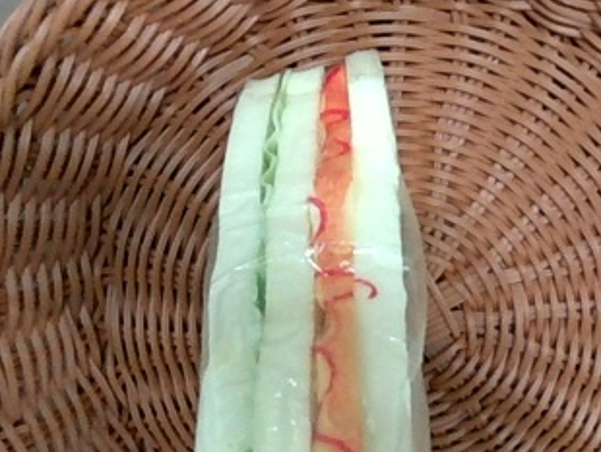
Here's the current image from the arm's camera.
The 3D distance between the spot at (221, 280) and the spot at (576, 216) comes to 5.0 inches.
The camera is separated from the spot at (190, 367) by 11.0 inches.
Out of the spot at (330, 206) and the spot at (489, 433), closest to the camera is the spot at (330, 206).
